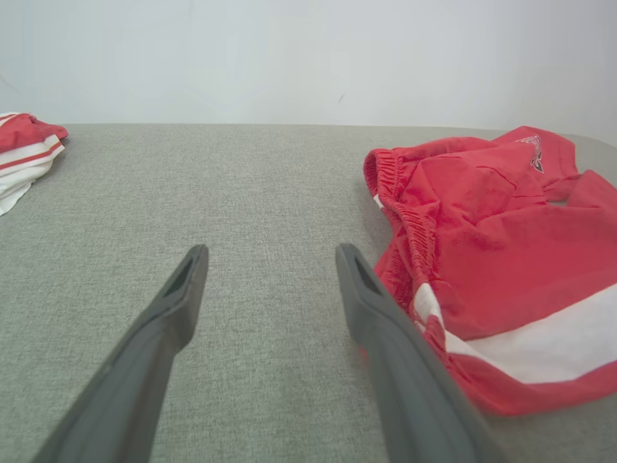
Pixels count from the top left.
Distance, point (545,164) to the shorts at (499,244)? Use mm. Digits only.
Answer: 227
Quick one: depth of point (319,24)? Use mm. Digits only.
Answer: 556
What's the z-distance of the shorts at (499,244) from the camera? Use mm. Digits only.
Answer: 228
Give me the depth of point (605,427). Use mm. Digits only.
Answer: 173
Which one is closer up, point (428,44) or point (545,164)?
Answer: point (545,164)
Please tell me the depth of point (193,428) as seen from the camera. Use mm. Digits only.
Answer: 135
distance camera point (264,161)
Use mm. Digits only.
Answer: 323
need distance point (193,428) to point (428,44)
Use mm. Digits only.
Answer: 715
